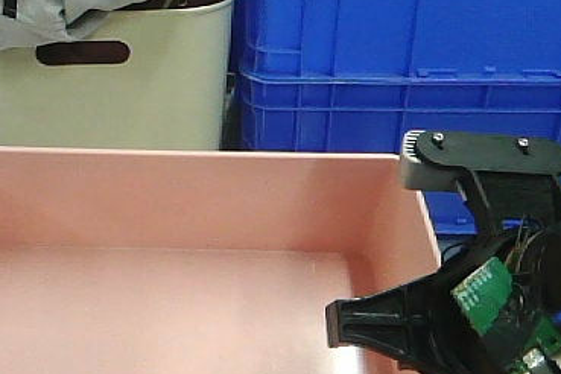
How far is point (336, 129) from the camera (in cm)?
67.1
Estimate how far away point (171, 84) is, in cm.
63.5
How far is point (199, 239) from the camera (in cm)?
55.5
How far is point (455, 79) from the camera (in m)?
0.644
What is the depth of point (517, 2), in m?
0.623
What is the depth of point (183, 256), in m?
0.557
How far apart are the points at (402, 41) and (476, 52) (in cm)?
6.7
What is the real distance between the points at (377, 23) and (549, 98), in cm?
17.4
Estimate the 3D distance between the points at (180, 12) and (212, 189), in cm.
16.4
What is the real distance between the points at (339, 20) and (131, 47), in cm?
17.5
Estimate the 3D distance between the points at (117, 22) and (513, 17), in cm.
33.1
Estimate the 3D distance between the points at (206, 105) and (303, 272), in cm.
18.0
